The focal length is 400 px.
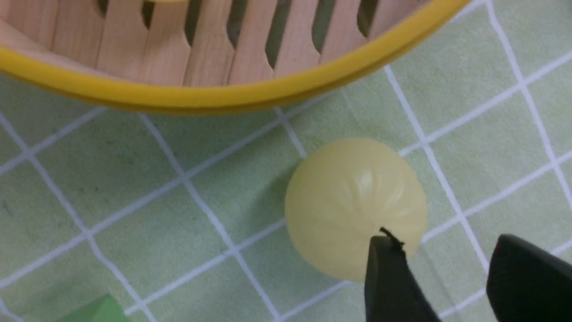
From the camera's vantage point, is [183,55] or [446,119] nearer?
[183,55]

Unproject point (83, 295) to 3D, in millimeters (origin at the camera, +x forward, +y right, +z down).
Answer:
(176, -89, 56)

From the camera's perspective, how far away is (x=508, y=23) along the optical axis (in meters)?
0.166

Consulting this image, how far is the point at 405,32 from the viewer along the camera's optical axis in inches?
3.92

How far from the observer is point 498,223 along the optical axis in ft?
0.604

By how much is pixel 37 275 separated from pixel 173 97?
12.6cm

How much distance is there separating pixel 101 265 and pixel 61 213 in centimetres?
2.8

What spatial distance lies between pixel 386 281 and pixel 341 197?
0.179 feet

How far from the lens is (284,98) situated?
0.331 feet

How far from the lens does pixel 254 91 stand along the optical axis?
0.099 meters

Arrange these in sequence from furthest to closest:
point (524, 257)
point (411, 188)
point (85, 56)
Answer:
point (411, 188), point (85, 56), point (524, 257)

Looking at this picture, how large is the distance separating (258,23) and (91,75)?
0.059 m

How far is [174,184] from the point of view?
170mm

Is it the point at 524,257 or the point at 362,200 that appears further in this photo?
the point at 362,200

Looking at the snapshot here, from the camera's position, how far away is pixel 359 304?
18.7 cm

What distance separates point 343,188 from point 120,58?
0.283 feet

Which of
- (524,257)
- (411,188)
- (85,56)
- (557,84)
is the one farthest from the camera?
(557,84)

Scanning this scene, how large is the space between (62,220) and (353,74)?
13.7 centimetres

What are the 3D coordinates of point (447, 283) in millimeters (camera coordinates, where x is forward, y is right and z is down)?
(188, 74, 55)

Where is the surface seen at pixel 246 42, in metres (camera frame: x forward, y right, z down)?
(0.136, -0.014, -0.042)

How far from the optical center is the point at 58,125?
0.529 ft

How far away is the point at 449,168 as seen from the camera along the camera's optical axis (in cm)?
17.7

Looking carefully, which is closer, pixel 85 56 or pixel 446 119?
pixel 85 56
